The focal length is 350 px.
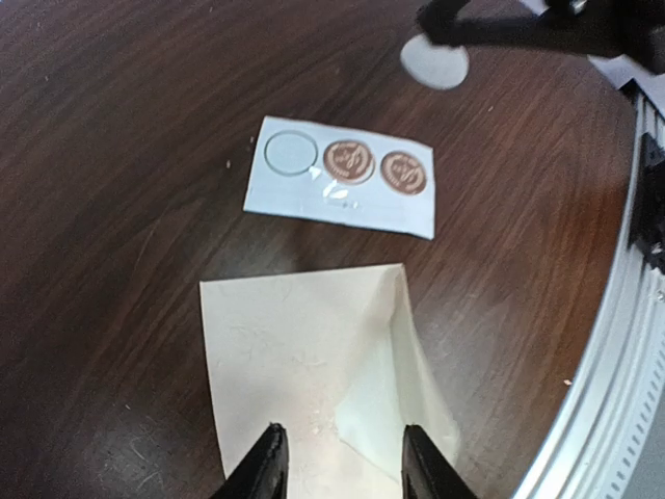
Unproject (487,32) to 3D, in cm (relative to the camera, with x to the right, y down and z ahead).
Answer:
(5.7, -8.9, 10.9)

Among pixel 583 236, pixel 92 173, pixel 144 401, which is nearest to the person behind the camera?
pixel 144 401

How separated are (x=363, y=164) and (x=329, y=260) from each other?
0.063m

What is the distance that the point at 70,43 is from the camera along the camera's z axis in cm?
19.7

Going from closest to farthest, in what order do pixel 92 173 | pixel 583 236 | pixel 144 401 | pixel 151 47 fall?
pixel 144 401, pixel 92 173, pixel 151 47, pixel 583 236

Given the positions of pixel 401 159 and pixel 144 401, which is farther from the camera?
pixel 401 159

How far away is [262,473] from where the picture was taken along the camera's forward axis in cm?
6.6

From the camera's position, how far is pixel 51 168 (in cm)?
17.1

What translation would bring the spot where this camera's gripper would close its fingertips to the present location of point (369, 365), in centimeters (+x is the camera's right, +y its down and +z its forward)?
(1.4, 0.4, 8.9)

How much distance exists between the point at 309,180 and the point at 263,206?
31mm

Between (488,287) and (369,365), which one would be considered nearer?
(369,365)

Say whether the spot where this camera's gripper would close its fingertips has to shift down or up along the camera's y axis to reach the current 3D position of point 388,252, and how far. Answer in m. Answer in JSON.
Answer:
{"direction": "up", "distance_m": 0.057}

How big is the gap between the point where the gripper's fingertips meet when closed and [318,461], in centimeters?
8.9

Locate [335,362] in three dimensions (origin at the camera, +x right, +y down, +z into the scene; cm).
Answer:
(-0.3, 5.4, 17.9)

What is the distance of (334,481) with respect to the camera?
161mm

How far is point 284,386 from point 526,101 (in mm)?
308

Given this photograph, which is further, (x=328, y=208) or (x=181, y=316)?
(x=328, y=208)

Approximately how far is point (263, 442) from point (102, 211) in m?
0.171

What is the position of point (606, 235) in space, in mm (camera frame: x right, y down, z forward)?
(236, -22, 250)

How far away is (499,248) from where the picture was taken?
21.9 cm

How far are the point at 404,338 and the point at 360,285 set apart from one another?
3.9 centimetres

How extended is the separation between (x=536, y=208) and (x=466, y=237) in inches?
2.98

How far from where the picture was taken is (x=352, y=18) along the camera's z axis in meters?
0.254

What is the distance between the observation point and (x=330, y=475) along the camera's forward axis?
6.38 inches

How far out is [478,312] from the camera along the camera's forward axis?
204mm

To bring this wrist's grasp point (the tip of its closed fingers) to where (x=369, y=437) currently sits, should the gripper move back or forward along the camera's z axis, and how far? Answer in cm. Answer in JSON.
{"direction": "forward", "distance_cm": 7.9}

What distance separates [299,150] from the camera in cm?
20.3
